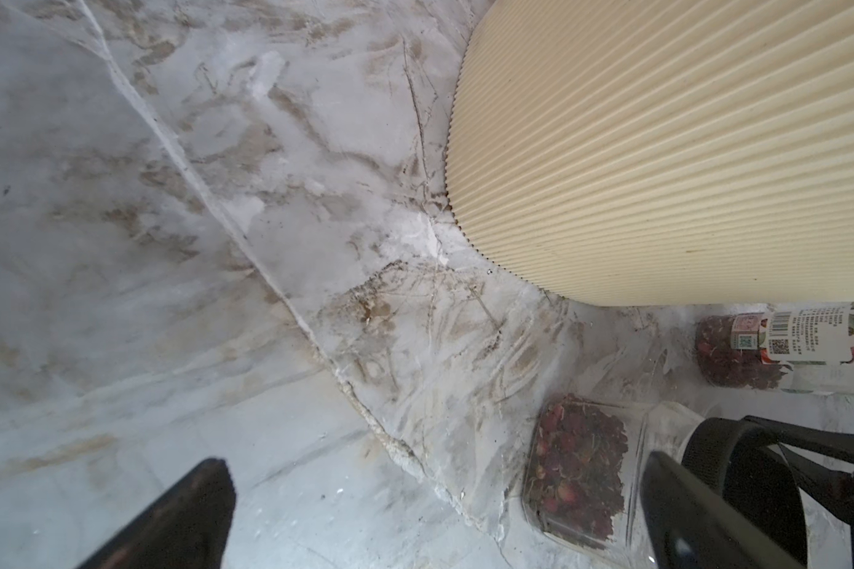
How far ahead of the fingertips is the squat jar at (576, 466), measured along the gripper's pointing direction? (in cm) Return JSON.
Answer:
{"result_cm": 9.6}
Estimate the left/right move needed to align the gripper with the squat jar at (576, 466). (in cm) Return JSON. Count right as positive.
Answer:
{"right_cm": 8.0}
